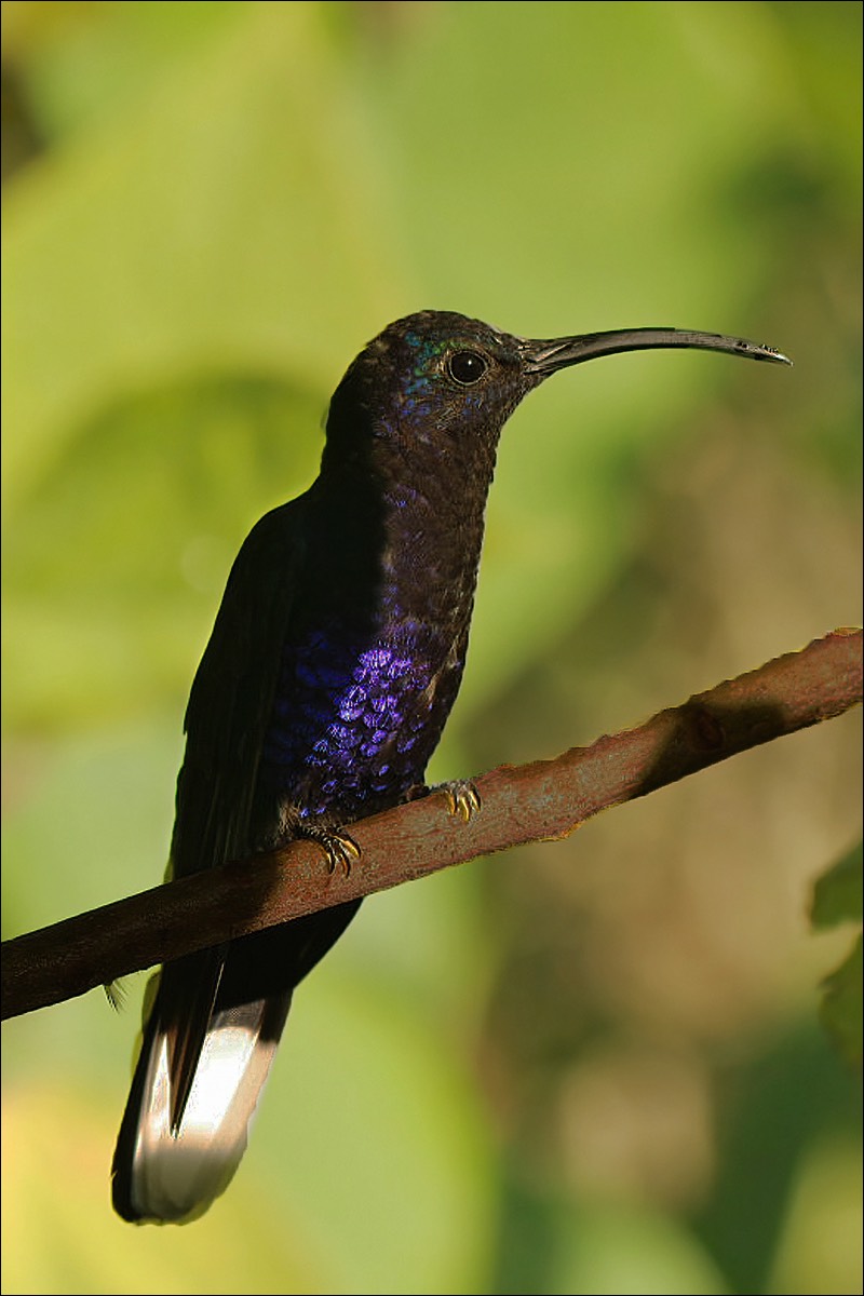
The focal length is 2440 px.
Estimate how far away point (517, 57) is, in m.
0.316
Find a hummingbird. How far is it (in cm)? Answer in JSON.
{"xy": [325, 706], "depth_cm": 26.9}
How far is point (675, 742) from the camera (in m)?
0.194
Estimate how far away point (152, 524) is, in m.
0.279
